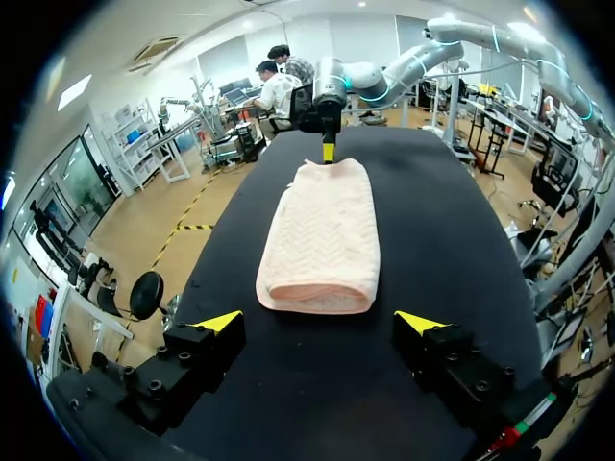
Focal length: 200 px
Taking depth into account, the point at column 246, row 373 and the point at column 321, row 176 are 0.424 m apart.
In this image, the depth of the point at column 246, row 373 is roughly 0.233 m.
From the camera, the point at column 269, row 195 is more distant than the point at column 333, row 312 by 0.222 m.
